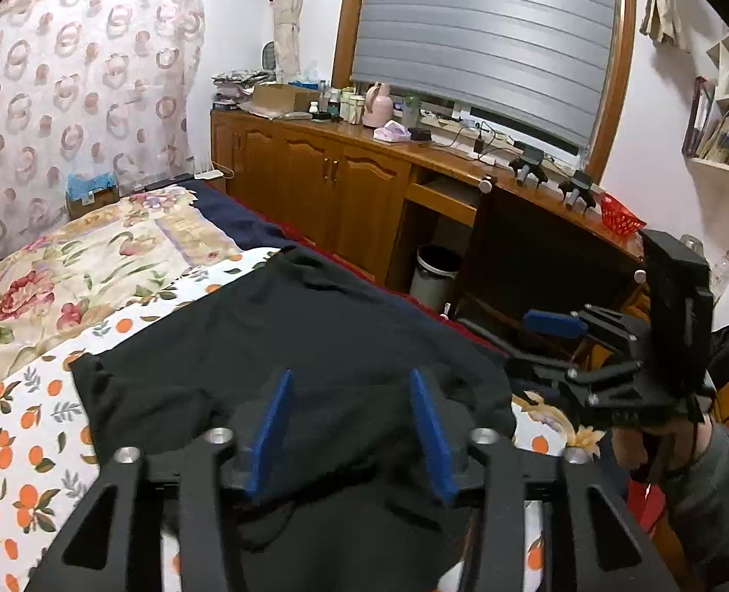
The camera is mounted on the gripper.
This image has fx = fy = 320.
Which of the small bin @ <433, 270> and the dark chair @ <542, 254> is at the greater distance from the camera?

Probably the small bin.

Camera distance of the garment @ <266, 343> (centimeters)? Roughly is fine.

The garment @ <266, 343> sits about 29 cm away.

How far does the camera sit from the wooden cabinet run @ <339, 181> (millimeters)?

The depth is 1323 mm.

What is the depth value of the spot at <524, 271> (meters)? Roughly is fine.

Somewhere near 0.69 m.

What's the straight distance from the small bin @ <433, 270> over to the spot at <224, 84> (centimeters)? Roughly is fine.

Somewhere around 157 cm.

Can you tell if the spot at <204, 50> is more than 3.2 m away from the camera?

no

